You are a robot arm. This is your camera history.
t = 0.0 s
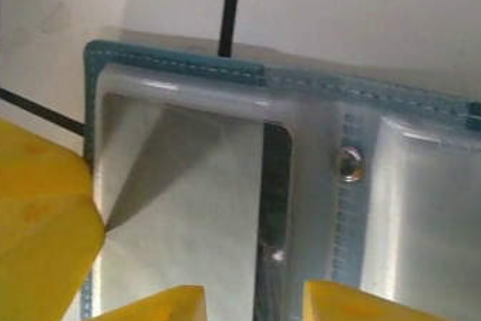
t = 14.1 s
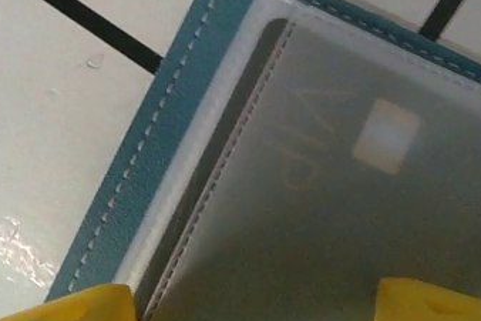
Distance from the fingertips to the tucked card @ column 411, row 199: 3 cm.
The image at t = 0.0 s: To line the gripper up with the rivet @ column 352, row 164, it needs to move 2 cm to the right.
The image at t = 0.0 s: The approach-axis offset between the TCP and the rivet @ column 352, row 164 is 2 cm.
